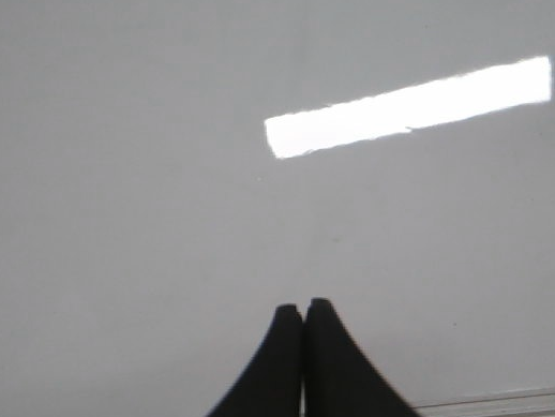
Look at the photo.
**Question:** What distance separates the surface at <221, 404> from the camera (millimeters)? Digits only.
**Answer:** 78

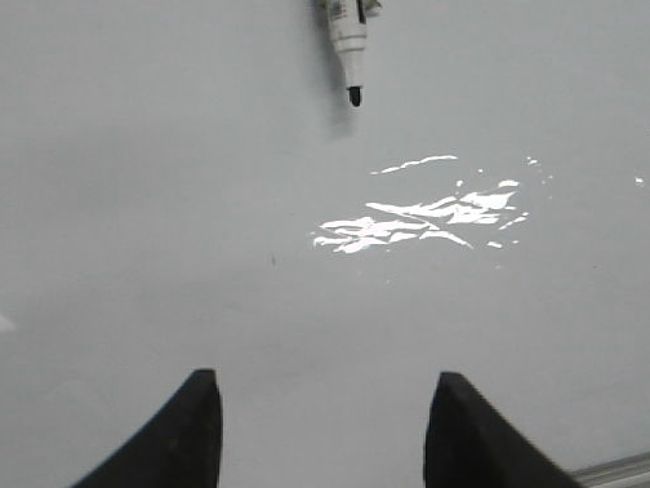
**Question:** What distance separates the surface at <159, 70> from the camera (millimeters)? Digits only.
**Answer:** 263

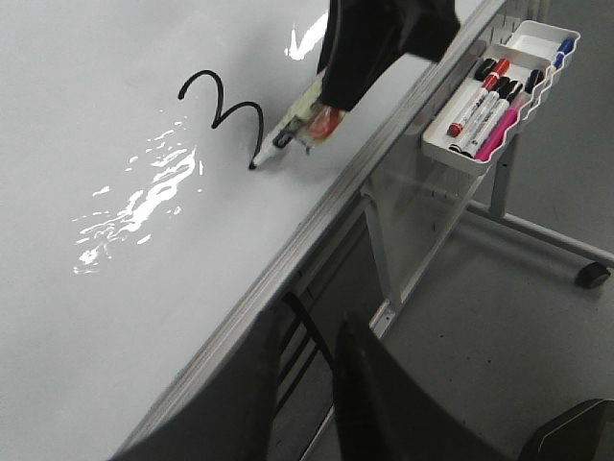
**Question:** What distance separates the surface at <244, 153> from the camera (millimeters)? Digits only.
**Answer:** 337

